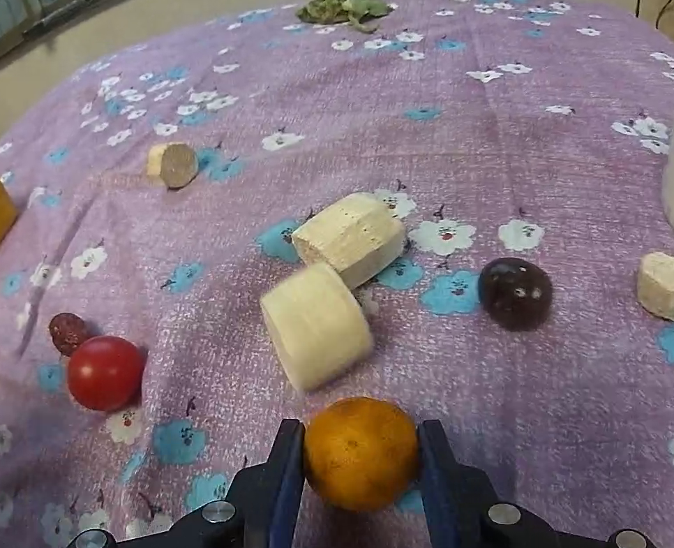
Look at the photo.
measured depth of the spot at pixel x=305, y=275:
140 mm.
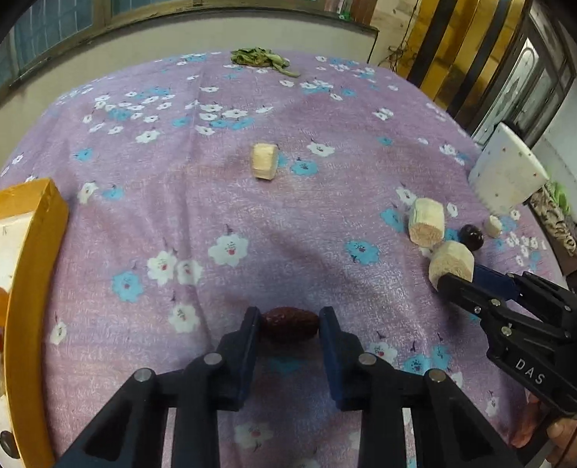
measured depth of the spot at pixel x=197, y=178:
173 mm.
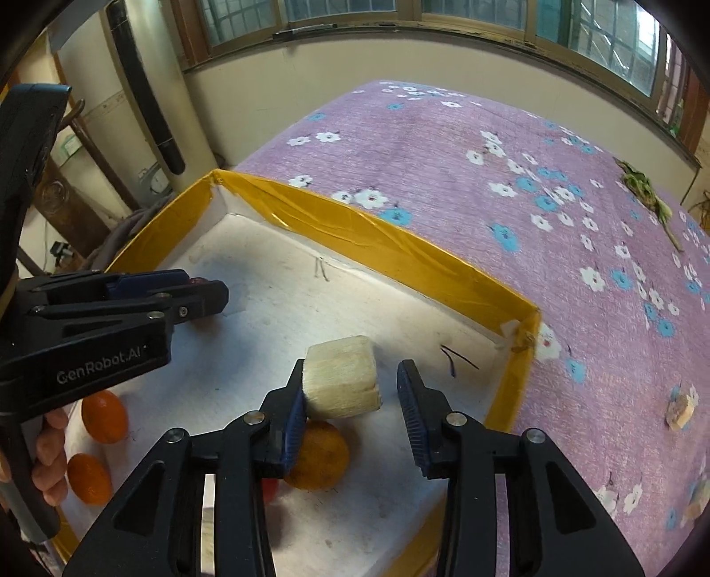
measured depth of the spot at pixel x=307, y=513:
97 mm.
